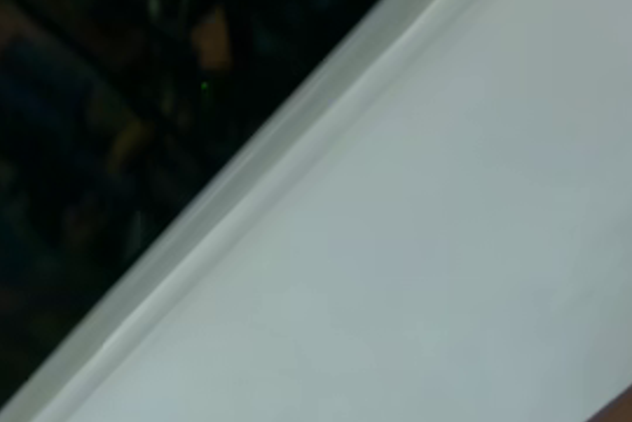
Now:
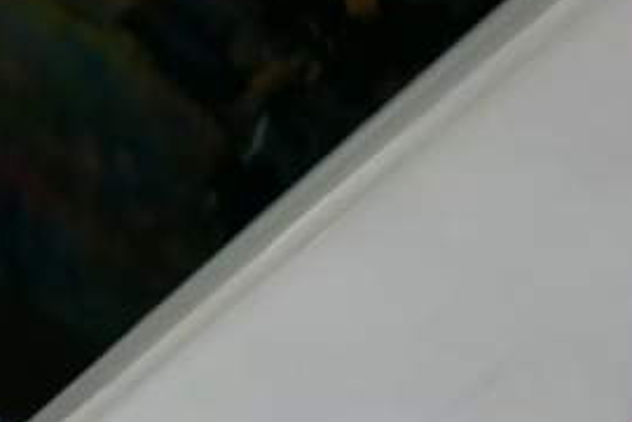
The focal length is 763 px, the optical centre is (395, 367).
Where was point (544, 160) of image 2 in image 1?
[370, 234]
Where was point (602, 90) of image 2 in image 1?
[418, 159]
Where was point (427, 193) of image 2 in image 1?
[252, 280]
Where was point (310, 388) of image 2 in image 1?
out of view
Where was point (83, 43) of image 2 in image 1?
out of view
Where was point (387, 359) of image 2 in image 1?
out of view
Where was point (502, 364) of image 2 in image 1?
out of view
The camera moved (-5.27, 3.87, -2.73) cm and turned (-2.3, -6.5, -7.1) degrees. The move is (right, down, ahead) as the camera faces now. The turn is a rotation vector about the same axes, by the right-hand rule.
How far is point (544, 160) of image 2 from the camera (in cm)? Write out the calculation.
Match in image 1: (370, 234)
Lens distortion: small
Without the rotation = (370, 234) rotated by (2.3, 6.5, 7.1) degrees = (475, 205)
Parallax in x = 475 - 544 = -69 px
Pixels from centre = 475 - 395 = 80 px
Depth = (focal length · move right - pixels from centre · move ahead) / parallax = (763 · (-5.27) - 80 · (-2.73)) / (-69) = (-4021.01 - (-218.4)) / (-69) = -3802.61 / (-69) = 55.1 cm
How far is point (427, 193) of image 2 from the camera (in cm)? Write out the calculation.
Match in image 1: (252, 280)
Lens distortion: small
Without the rotation = (252, 280) rotated by (2.3, 6.5, 7.1) degrees = (353, 239)
Parallax in x = 353 - 427 = -74 px
Pixels from centre = 353 - 395 = -42 px
Depth = (focal length · move right - pixels from centre · move ahead) / parallax = (763 · (-5.27) - (-42) · (-2.73)) / (-74) = (-4021.01 - 114.66) / (-74) = -4135.67 / (-74) = 55.9 cm
